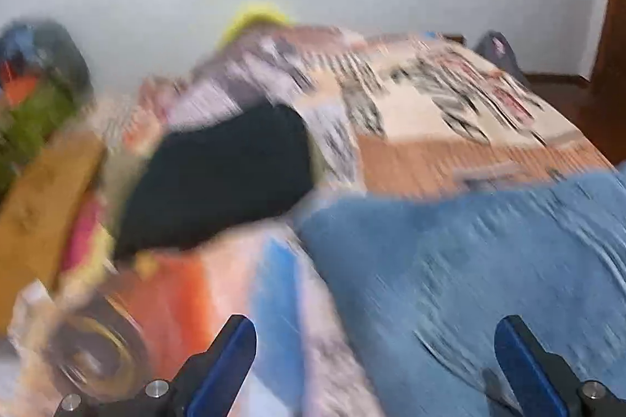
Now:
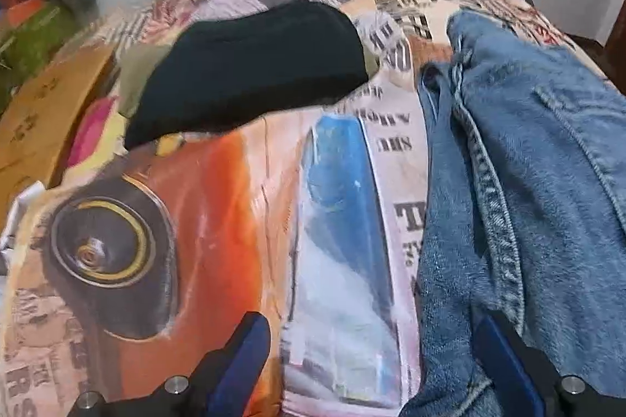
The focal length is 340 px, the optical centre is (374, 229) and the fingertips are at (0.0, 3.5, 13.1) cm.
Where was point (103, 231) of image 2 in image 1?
[94, 350]
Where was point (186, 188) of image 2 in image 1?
[159, 314]
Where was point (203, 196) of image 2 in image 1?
[172, 323]
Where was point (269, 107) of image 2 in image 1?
[231, 222]
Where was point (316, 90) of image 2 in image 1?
[270, 206]
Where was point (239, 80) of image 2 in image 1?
[202, 203]
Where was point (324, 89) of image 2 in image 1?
[276, 208]
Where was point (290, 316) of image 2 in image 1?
out of view
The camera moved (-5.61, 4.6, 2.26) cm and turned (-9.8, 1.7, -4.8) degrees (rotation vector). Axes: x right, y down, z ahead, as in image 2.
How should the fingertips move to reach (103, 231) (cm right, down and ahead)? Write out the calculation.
Match in image 1: (94, 350)
Lens distortion: too large to triangulate
Depth by eye ≈ 18.6 cm
Right of the camera ≈ -19.5 cm
Down from the camera ≈ 0.2 cm
Offset = (right, down, depth) − fingertips = (-19.5, 0.2, 18.6) − (0.0, 3.5, 13.1) = (-19.5, -3.3, 5.5) cm
Would closing now pinch that exact spot? no
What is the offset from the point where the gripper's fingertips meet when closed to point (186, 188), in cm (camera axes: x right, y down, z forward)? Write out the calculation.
Match in image 1: (159, 314)
Lens distortion: too large to triangulate
Depth by eye ≈ 22.2 cm
Right of the camera ≈ -13.9 cm
Down from the camera ≈ -3.0 cm
Offset = (right, down, depth) − fingertips = (-13.9, -3.0, 22.2) − (0.0, 3.5, 13.1) = (-13.9, -6.5, 9.1) cm
Would closing now pinch that exact spot? no
